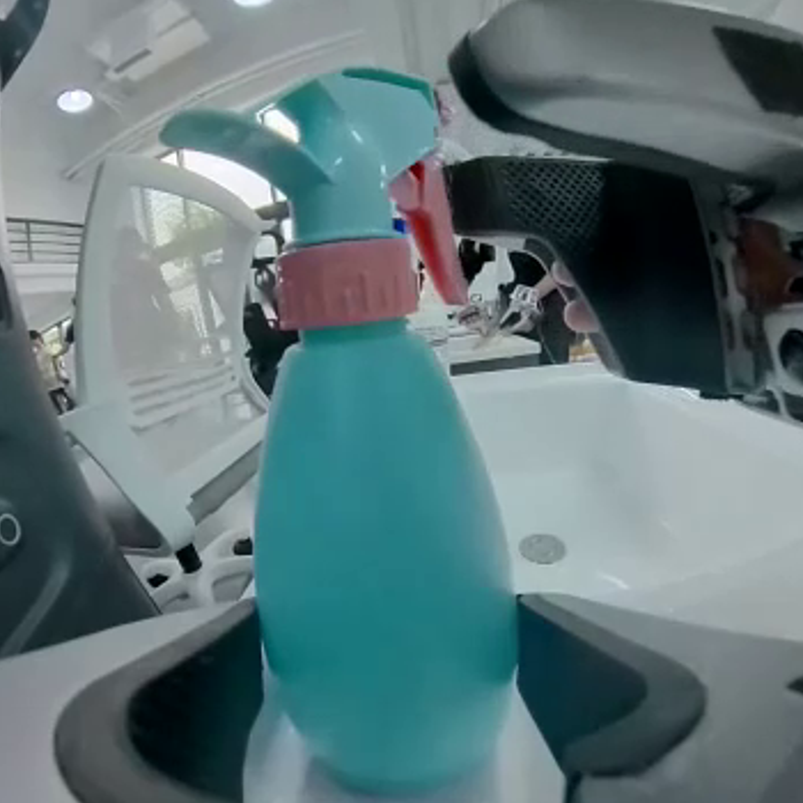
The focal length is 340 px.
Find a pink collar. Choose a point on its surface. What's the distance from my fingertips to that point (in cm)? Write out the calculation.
Where the fingertips would meet: pixel (407, 591), depth ≈ 11.0 cm
Pink collar: pixel (338, 283), depth ≈ 7.6 cm
Ahead = object depth − fingertip depth = 7.6 − 11.0 = -3.4 cm
Right of the fingertips ≈ -1.9 cm
Down from the fingertips ≈ -8.8 cm
Straight-line distance = √(ahead² + right² + down²) = √((-3.4)² + (-1.9)² + (-8.8)²) = 9.6 cm
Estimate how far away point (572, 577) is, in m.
0.362
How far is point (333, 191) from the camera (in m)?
0.072
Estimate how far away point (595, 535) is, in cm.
40.9
